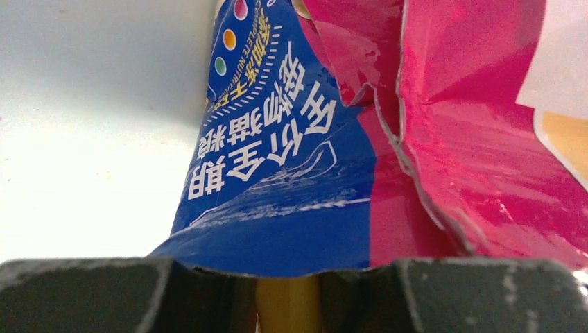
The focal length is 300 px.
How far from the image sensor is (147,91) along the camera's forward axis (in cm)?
17.5

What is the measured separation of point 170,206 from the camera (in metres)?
0.206

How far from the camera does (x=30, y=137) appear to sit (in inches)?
5.14

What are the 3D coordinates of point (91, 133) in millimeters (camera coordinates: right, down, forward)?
(-106, -17, 152)

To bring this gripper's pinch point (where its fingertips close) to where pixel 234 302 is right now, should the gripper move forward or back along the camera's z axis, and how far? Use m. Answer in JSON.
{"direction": "back", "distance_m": 0.091}

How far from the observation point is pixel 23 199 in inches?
5.23

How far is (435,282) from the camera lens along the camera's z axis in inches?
1.27

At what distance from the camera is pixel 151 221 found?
0.195 m

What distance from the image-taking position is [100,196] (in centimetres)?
16.3

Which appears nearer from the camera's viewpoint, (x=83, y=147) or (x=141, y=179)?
(x=83, y=147)

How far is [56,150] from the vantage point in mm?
140

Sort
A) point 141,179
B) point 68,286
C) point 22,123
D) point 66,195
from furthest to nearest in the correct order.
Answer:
point 141,179 > point 66,195 > point 22,123 > point 68,286

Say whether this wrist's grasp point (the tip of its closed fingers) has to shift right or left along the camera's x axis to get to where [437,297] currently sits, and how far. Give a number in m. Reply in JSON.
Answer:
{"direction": "right", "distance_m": 0.017}

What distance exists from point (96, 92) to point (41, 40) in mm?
30

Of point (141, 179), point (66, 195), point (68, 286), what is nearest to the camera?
point (68, 286)

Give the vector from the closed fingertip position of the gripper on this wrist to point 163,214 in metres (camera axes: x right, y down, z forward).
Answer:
(-0.088, 0.015, 0.053)

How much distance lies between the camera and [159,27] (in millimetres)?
173

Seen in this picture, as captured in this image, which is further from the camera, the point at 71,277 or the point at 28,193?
the point at 28,193

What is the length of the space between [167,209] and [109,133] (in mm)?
66

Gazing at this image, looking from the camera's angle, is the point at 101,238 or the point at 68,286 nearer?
the point at 68,286

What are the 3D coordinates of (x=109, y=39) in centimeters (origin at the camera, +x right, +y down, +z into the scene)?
(-9.6, -6.5, 15.1)

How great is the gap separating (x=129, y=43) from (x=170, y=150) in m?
0.068

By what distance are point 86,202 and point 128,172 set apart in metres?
0.027

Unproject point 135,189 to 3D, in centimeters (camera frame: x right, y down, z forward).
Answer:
(-9.8, 1.4, 18.1)

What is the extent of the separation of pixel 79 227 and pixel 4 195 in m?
0.037

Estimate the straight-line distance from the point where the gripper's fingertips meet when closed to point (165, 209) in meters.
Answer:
0.103
